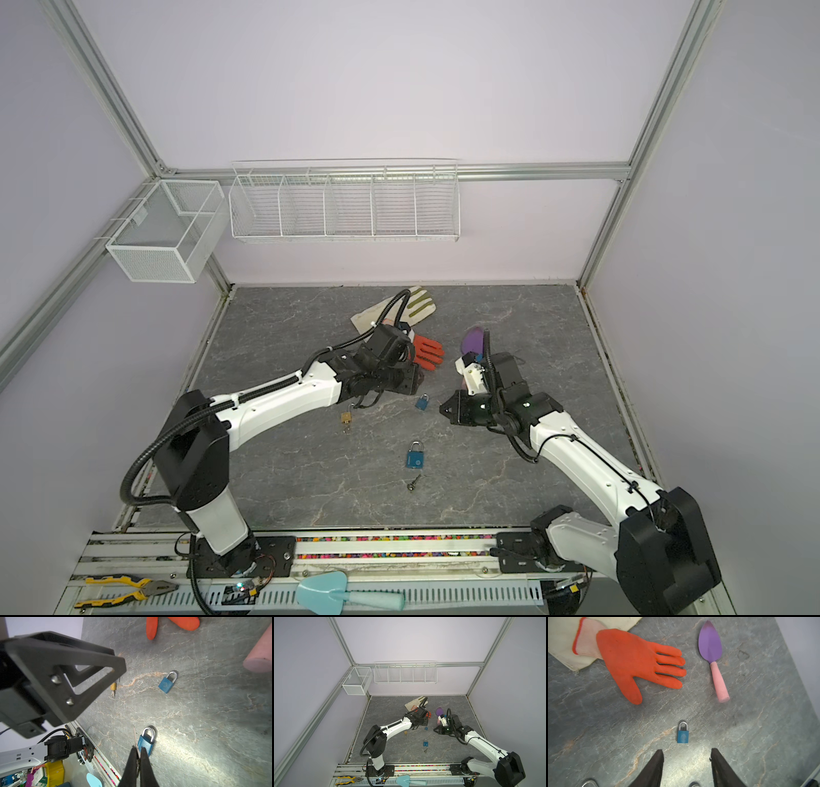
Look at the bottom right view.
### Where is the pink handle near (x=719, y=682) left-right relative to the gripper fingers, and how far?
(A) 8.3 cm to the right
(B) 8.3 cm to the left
(A) 8.3 cm to the right

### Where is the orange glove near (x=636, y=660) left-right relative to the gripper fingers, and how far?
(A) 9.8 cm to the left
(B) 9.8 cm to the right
(A) 9.8 cm to the left

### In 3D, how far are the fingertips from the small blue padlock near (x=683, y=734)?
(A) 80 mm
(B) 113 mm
(B) 113 mm

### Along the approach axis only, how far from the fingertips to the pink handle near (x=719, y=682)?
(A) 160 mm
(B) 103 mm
(A) 160 mm

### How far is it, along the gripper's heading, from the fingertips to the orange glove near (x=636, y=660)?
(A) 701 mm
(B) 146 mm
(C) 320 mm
(B) 146 mm

